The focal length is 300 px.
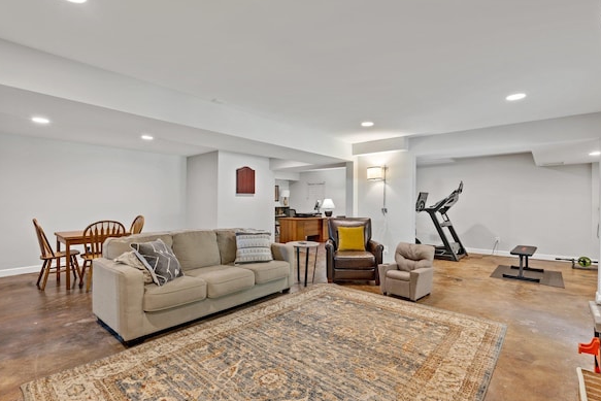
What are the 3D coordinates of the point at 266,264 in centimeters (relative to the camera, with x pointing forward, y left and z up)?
(363, 42, -79)

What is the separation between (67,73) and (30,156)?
3.50m

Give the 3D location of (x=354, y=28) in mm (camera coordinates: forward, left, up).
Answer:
(1989, -361, 1157)

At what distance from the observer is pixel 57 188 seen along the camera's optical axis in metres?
5.14

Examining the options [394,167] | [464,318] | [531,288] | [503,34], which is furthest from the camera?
[394,167]

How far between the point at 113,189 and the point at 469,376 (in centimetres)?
630

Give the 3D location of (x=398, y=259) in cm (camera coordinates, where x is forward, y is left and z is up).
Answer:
(413, -137, -82)

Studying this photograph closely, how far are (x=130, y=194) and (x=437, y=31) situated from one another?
607 cm

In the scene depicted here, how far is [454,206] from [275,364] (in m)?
6.68

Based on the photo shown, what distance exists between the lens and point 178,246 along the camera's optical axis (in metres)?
3.37

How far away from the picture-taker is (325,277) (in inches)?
187

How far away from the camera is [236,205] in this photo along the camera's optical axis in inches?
250

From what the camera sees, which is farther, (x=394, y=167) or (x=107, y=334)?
(x=394, y=167)

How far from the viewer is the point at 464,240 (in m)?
7.26

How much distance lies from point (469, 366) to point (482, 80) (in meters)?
2.51

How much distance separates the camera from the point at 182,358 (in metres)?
2.27

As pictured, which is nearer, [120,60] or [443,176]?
[120,60]

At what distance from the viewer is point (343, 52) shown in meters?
2.31

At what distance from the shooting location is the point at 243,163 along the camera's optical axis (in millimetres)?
6448

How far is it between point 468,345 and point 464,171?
5.69 m

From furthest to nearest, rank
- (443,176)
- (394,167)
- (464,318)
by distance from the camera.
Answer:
1. (443,176)
2. (394,167)
3. (464,318)

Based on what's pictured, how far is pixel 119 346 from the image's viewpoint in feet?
8.19

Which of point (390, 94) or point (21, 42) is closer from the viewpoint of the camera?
point (21, 42)
